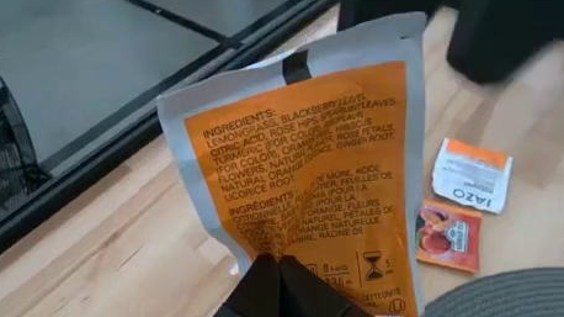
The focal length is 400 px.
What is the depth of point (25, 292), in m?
0.33
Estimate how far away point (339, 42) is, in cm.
9.5
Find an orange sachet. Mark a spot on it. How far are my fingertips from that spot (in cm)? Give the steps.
Where the fingertips would meet: pixel (277, 277), depth ≈ 11.0 cm
Orange sachet: pixel (318, 167), depth ≈ 10.3 cm
Forward = object depth − fingertip depth = 10.3 − 11.0 = -0.7 cm
Right of the fingertips ≈ 1.0 cm
Down from the fingertips ≈ -2.9 cm
Straight-line distance = √(forward² + right² + down²) = √((-0.7)² + 1.0² + (-2.9)²) = 3.1 cm
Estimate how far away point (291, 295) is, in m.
0.08
